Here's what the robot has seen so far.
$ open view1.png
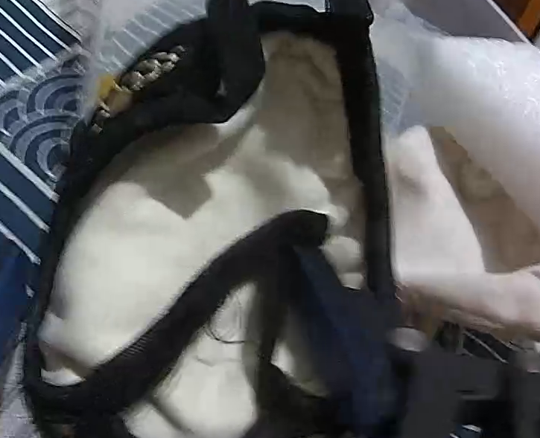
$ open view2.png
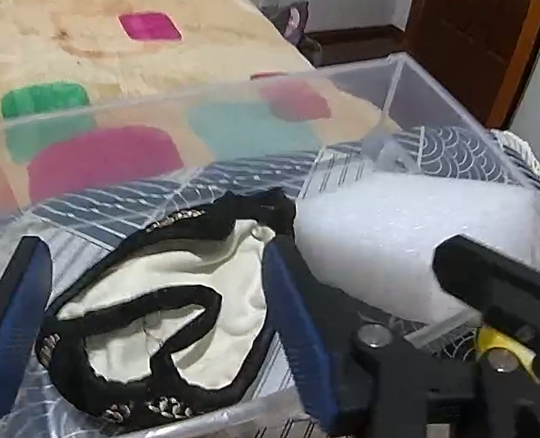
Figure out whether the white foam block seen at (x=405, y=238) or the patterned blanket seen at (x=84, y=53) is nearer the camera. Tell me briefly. The white foam block, by the look of it.
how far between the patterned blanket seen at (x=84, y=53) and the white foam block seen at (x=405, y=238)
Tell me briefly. Straight line: 0.531 metres.
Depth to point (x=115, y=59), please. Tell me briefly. Depth: 0.556 metres.
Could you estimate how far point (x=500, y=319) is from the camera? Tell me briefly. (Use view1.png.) 0.110 metres from the camera.
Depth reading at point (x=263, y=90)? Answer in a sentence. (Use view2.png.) The depth is 0.238 metres.
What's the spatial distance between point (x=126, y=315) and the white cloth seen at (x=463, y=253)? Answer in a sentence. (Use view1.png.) I get 0.103 metres.
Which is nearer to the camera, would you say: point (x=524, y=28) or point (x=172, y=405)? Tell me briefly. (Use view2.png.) Should be point (x=172, y=405).
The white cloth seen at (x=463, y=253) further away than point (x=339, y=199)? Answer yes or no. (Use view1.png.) yes
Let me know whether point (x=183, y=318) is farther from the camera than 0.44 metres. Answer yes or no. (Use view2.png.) no
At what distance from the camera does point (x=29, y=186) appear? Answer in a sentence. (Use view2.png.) That's 0.218 metres.
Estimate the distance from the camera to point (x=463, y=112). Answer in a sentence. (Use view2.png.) It's 0.240 metres away.
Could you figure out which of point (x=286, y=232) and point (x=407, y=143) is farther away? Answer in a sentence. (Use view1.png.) Point (x=407, y=143) is the farther one.
